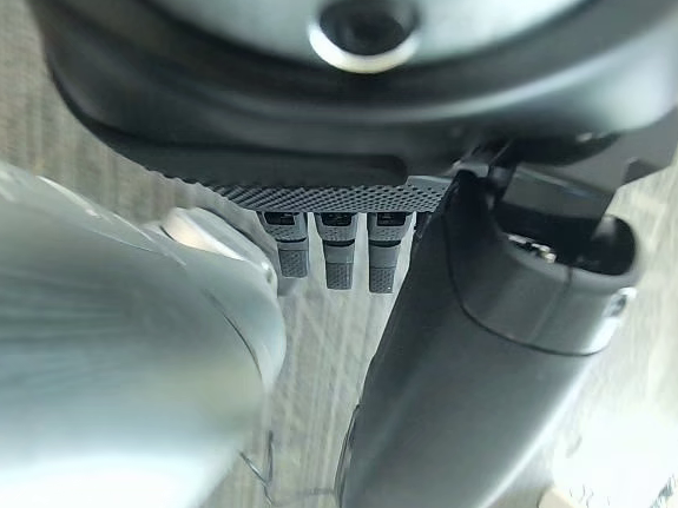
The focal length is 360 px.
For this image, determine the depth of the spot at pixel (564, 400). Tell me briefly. About 6 centimetres.
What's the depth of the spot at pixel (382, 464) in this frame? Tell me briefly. I'd estimate 8 centimetres.
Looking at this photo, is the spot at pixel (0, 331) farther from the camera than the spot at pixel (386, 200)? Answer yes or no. no
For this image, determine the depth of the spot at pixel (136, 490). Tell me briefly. I'd say 9 centimetres.
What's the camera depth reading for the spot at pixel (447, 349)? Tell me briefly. The spot at pixel (447, 349) sits about 6 centimetres away.
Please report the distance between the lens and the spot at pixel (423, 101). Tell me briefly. 5 centimetres, roughly.
